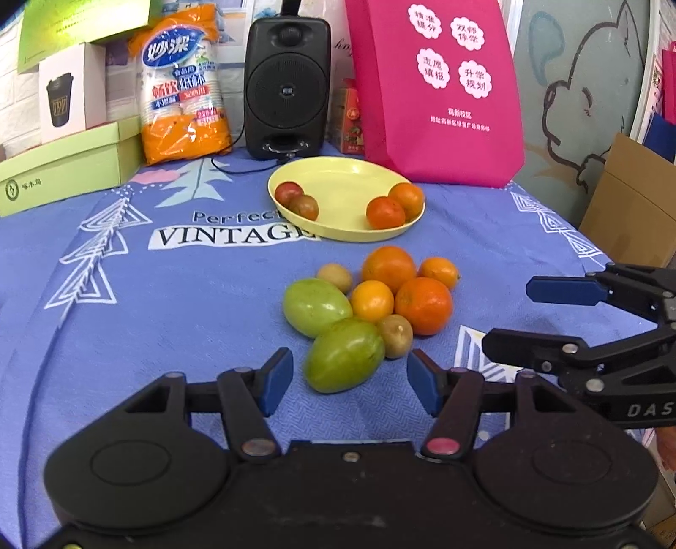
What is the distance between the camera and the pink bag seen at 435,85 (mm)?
Approximately 414 millimetres.

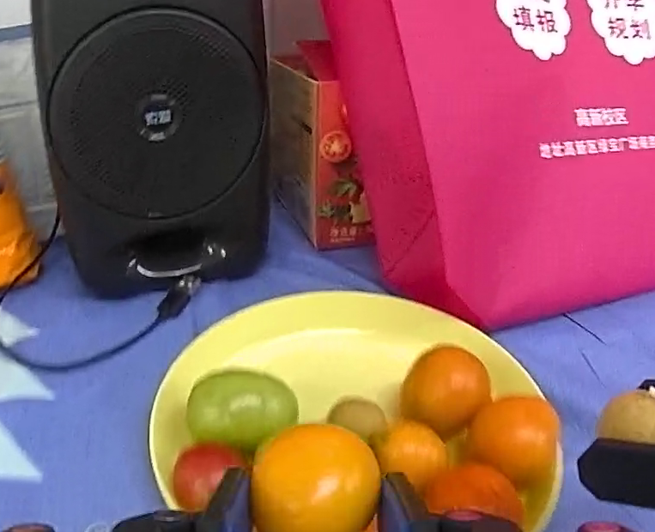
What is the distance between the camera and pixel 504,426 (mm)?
Approximately 257 millimetres.

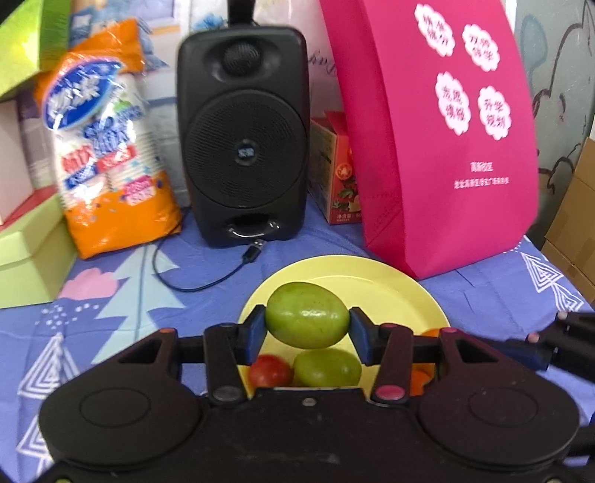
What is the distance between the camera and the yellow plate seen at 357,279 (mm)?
Approximately 276 millimetres.

